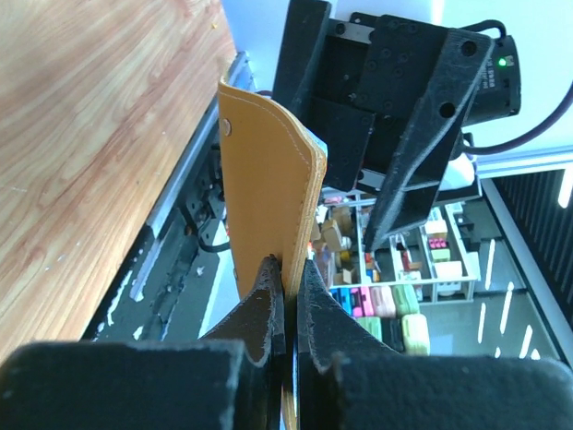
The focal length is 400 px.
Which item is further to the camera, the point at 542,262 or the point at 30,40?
the point at 542,262

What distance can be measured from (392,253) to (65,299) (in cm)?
464.5

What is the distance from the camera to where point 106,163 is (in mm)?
286

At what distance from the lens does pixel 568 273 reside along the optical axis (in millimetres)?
3800

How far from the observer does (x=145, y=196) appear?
1.079 ft

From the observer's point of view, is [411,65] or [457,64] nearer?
[457,64]

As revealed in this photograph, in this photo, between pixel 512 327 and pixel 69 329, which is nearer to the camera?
pixel 69 329

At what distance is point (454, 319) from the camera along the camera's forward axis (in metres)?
4.292

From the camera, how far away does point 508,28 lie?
594 mm

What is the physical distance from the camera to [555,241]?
12.887 feet

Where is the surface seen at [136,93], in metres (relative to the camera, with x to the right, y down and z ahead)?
(-0.125, -0.101, 0.335)

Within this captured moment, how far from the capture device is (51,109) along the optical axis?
0.787 feet

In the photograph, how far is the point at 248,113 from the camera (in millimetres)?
136

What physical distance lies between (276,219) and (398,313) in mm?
4257

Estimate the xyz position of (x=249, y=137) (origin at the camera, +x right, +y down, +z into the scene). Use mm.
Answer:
(-13, -26, 137)

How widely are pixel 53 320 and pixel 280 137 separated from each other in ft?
0.599

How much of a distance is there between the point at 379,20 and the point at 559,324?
468.2 centimetres

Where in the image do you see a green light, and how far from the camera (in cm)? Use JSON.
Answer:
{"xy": [502, 62], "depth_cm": 26.0}
